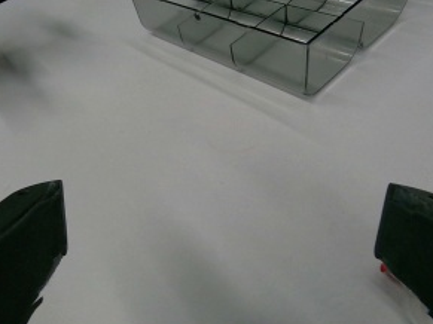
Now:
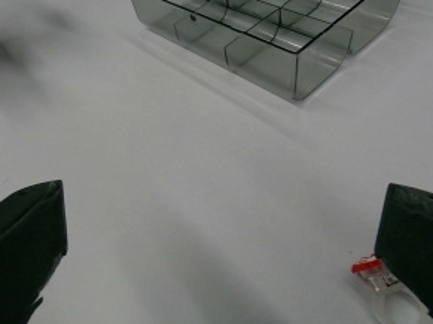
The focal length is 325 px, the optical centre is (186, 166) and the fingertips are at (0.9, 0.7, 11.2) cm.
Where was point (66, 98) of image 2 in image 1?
[68, 105]
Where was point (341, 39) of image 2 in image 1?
[351, 32]
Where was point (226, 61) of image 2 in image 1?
[233, 60]
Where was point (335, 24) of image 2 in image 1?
[345, 15]
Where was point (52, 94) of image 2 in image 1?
[55, 101]
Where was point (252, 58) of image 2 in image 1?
[259, 56]
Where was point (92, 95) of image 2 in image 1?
[95, 100]
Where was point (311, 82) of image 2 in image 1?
[322, 77]
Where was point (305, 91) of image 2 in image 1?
[316, 86]
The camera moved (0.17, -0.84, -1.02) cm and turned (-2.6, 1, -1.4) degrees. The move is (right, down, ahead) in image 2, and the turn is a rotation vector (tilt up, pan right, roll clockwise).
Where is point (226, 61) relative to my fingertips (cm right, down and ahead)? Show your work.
Same point in image 1: (233, 60)
Lens distortion: small
Without the rotation = (233, 60) rotated by (2.6, -1, 1.4) degrees = (231, 45)
Shift in y = 45 − 61 = -16 px
Pixels from centre = 45 − 166 = -121 px
Depth = (focal length × move down − pixels from centre × move ahead) / shift = (325 × (-0.84) − (-121) × (-1.02)) / (-16) = (-273 − 123.42) / (-16) = -396.42 / (-16) = 24.8 cm
Right of the camera = (x − centre x) × depth / focal length = (226 − 186) × 24.8 / 325 = 3.1 cm
Down from the camera = (y − centre y) × depth / focal length = (61 − 166) × 24.8 / 325 = -8.0 cm
From the fingertips = (right, down, depth) − fingertips = (3.1, -8.0, 24.8) − (0.9, 0.7, 11.2) = (2.2, -8.7, 13.6) cm
Is that point where the fingertips would close? no
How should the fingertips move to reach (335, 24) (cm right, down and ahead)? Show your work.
Same point in image 1: (345, 15)
Lens distortion: small
Without the rotation = (345, 15) rotated by (2.6, -1, 1.4) degrees = (345, 2)
Shift in y = 2 − 24 = -22 px
Pixels from centre = 2 − 166 = -164 px
Depth = (focal length × move down − pixels from centre × move ahead) / shift = (325 × (-0.84) − (-164) × (-1.02)) / (-22) = (-273 − 167.28) / (-22) = -440.28 / (-22) = 20.0 cm
Right of the camera = (x − centre x) × depth / focal length = (335 − 186) × 20.0 / 325 = 9.2 cm
Down from the camera = (y − centre y) × depth / focal length = (24 − 166) × 20.0 / 325 = -8.7 cm
From the fingertips = (right, down, depth) − fingertips = (9.2, -8.7, 20.0) − (0.9, 0.7, 11.2) = (8.3, -9.4, 8.8) cm
Is that point where the fingertips would close? no
